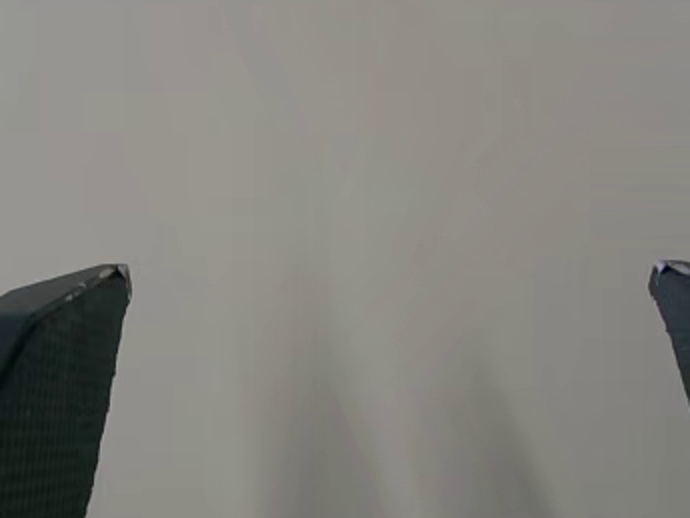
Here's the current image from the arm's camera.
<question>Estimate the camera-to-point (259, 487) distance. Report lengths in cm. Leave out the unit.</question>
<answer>15.9</answer>
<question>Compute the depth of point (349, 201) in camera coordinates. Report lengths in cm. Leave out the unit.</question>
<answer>19.7</answer>
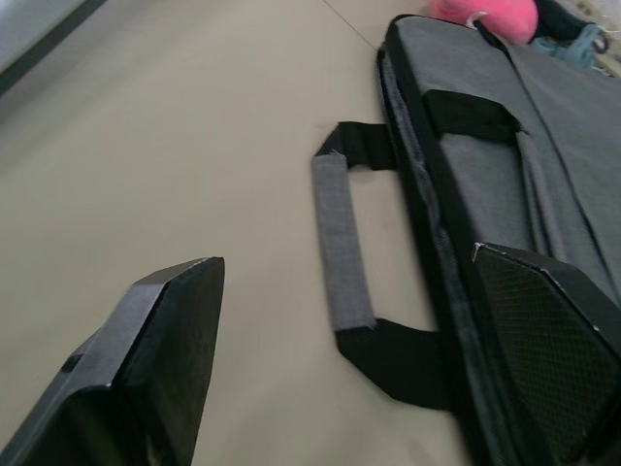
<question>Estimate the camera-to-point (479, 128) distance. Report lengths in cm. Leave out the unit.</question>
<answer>21.4</answer>
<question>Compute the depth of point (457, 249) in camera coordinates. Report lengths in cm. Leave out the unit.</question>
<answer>17.0</answer>
